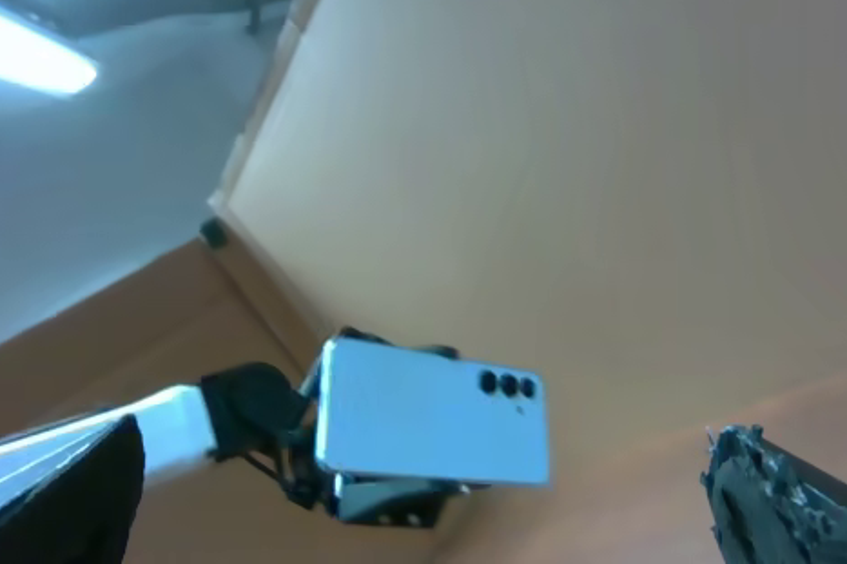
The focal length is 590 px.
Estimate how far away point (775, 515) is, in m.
0.078
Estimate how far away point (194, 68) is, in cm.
365.7
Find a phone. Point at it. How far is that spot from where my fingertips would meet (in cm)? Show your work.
Where the fingertips would meet: at (426, 452), depth ≈ 9.5 cm
Phone: at (436, 418), depth ≈ 33.0 cm
Forward = object depth − fingertip depth = 33.0 − 9.5 = 23.5 cm
Right of the fingertips ≈ 0.5 cm
Down from the fingertips ≈ 6.7 cm
Total distance = √(forward² + right² + down²) = √(23.5² + 0.5² + 6.7²) = 24.4 cm
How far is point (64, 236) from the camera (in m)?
2.985
